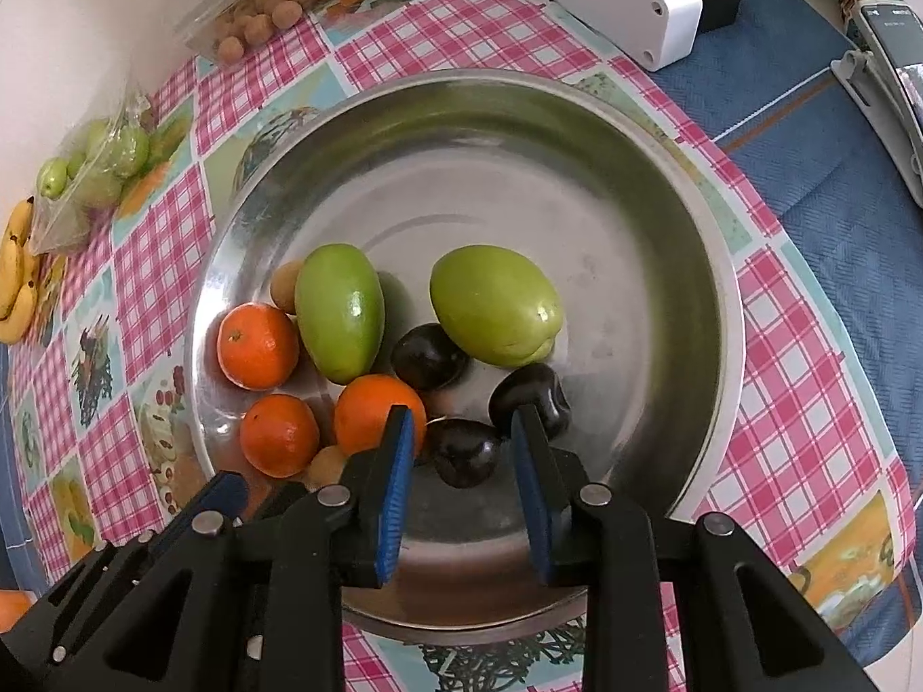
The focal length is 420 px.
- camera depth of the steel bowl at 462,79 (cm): 16.2
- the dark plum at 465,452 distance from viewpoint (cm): 13.7
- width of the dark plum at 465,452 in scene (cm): 2.6
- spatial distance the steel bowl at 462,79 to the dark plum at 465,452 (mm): 151
